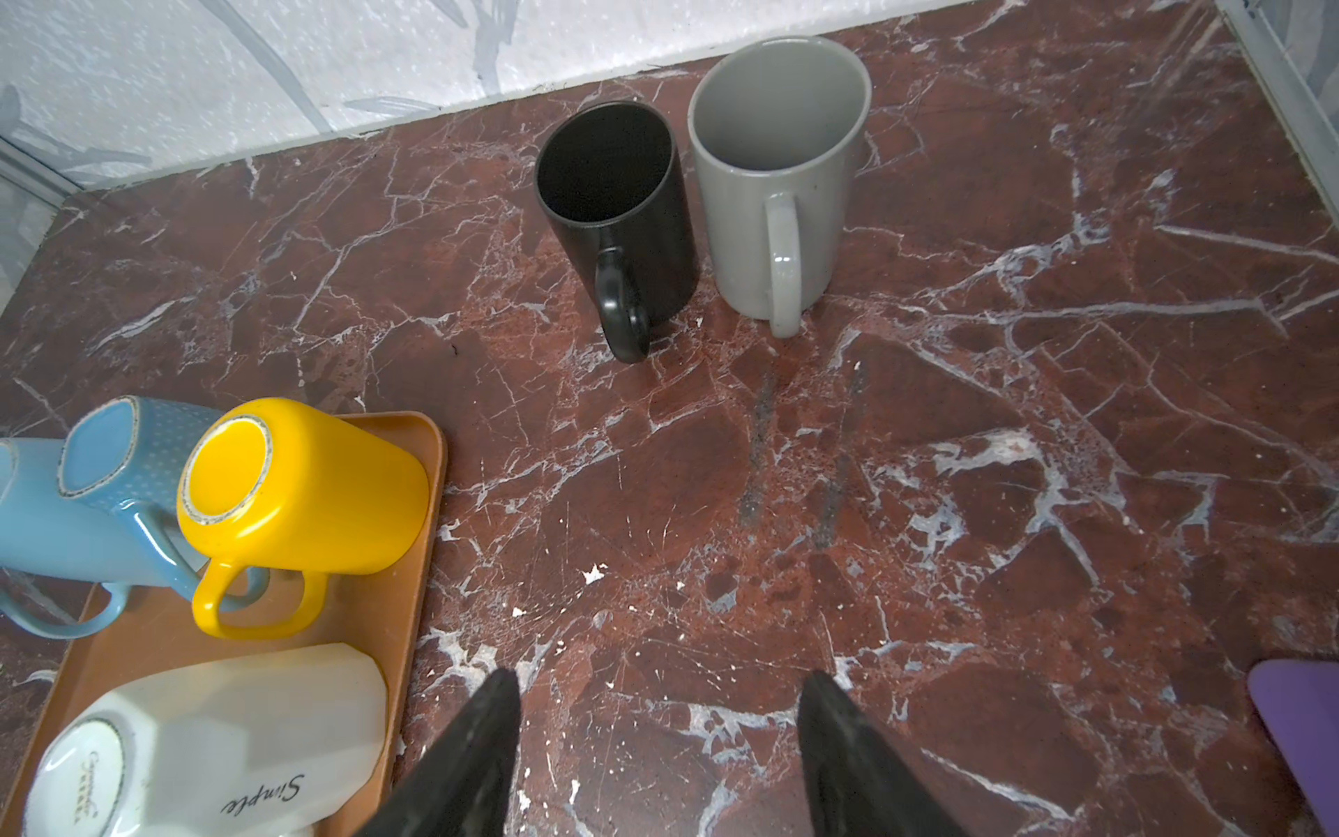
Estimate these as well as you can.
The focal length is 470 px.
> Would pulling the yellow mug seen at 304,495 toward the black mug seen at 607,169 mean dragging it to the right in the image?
yes
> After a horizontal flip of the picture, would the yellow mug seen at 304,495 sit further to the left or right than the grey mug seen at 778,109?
right
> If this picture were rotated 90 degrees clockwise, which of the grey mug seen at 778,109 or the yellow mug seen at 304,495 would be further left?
the yellow mug
